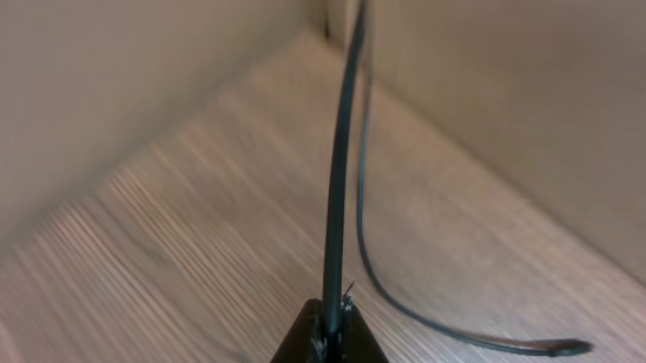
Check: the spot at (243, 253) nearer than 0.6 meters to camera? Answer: yes
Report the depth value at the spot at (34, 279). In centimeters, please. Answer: around 30.7 centimeters
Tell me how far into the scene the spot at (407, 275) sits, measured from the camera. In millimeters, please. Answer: around 298 millimeters
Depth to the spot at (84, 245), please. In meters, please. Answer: around 0.316 meters
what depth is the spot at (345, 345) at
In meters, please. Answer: around 0.069 meters
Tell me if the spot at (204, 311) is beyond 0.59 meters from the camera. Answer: no
